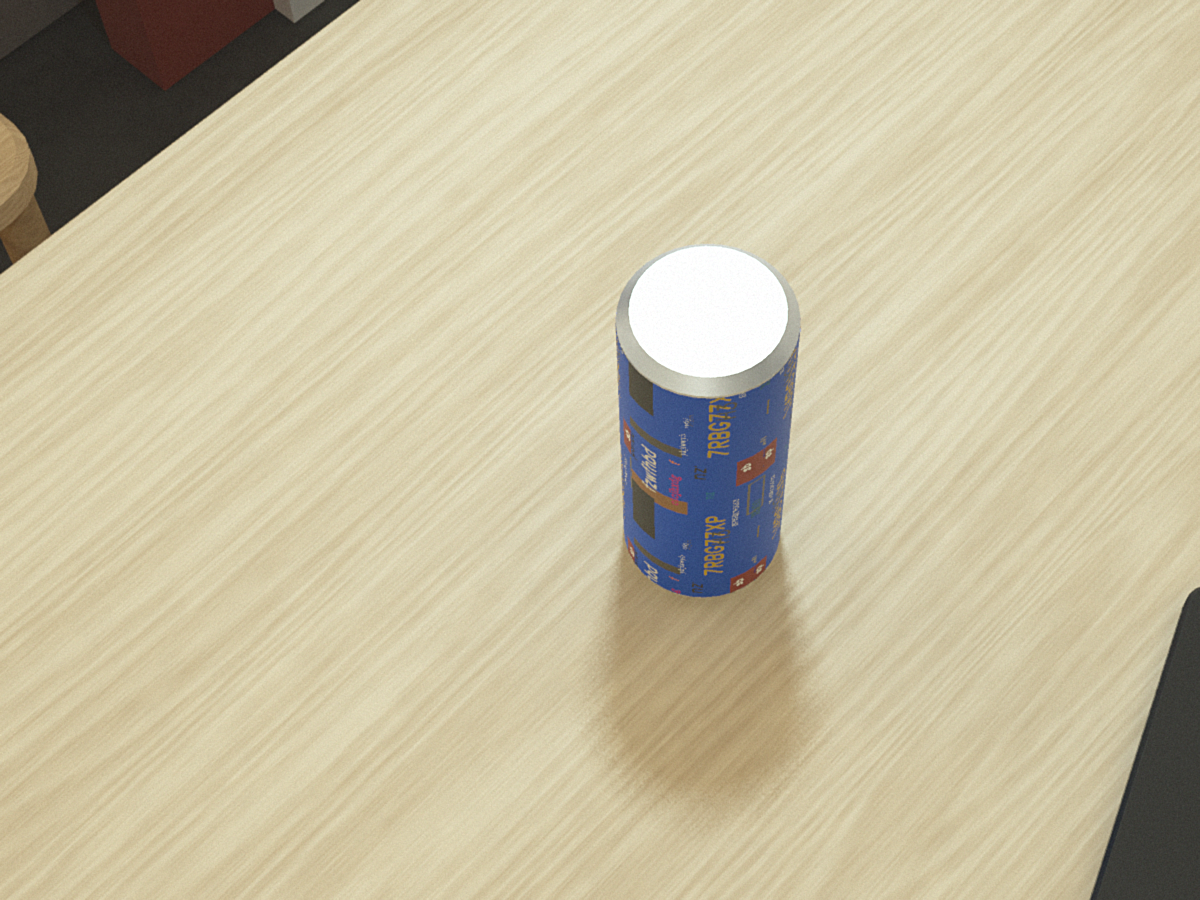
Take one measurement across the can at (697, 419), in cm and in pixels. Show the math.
Physical span ≈ 5.1 cm
Endpoints: (619, 414), (790, 427)
Span in pixels = sqrt((790 - 619)^2 + (427 - 414)^2) = 171 px
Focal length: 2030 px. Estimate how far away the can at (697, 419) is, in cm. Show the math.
Depth = focal length * physical span / span in pixels = 2030 * 5.1 / 171 = 60.5 cm
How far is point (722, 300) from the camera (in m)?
0.581
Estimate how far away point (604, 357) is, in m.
0.733
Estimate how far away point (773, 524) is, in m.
0.659
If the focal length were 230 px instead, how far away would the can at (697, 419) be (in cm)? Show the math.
Depth = focal length * physical span / span in pixels = 230 * 5.1 / 171 = 6.9 cm
